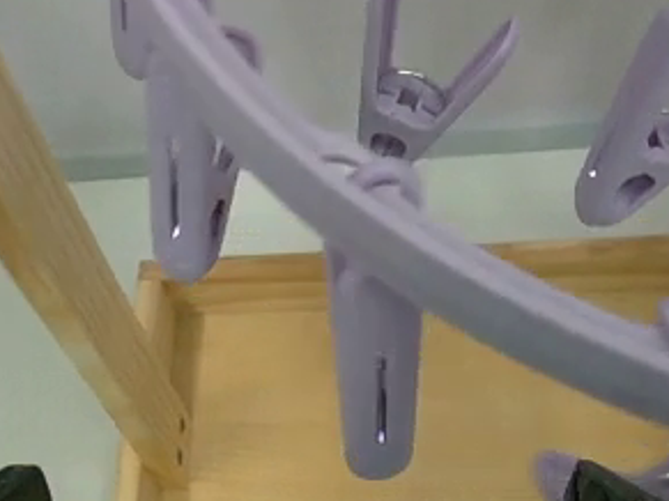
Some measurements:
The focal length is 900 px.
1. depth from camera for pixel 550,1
It's 61.0 centimetres away.
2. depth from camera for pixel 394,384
It's 16.8 centimetres away.
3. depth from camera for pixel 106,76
It's 65.7 centimetres away.
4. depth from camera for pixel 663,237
It's 56.9 centimetres away.
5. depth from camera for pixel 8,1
It's 60.1 centimetres away.
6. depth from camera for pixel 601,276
It's 58.3 centimetres away.
